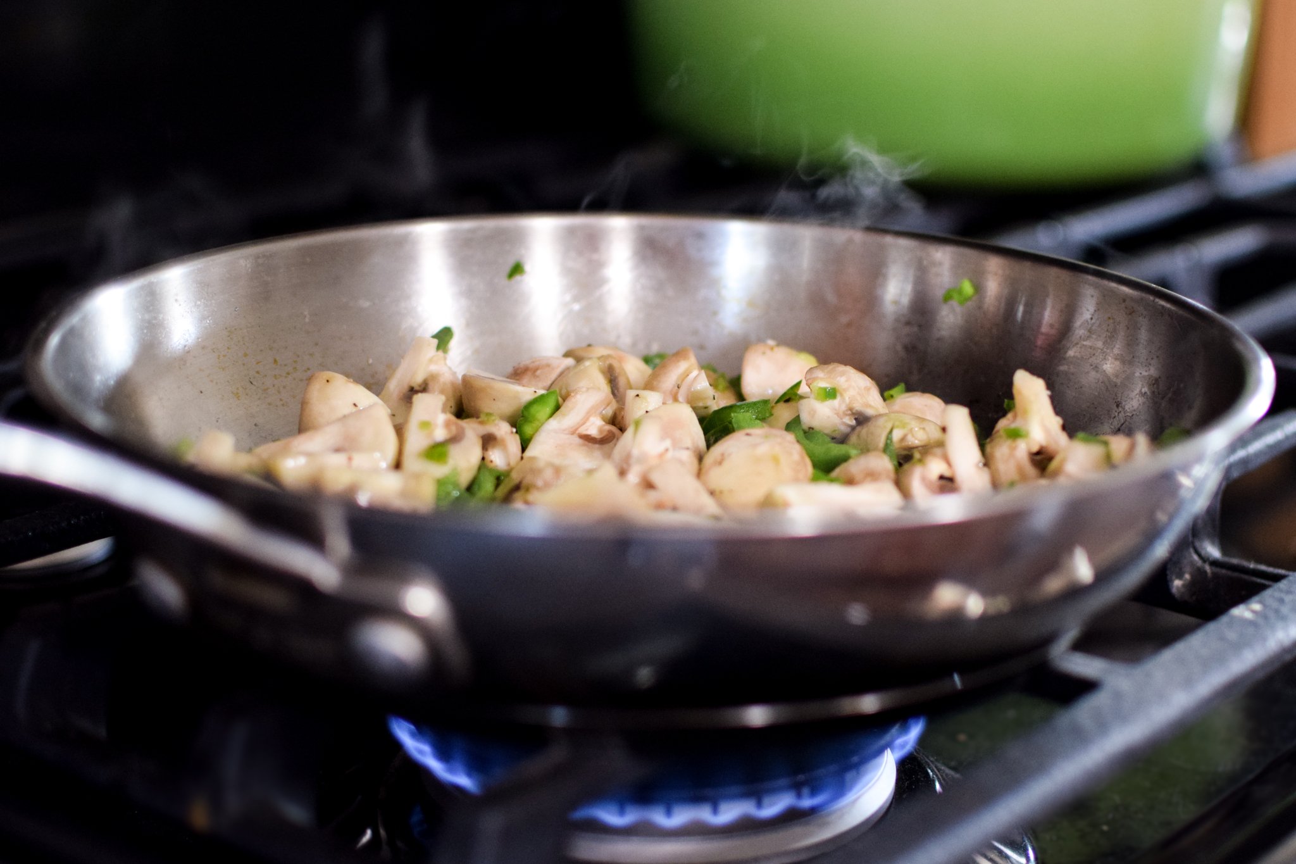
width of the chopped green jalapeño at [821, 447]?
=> 0.8 centimetres
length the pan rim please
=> 22.6 centimetres
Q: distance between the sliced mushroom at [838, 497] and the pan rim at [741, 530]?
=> 8.6 centimetres
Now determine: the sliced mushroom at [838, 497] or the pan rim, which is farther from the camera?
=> the sliced mushroom
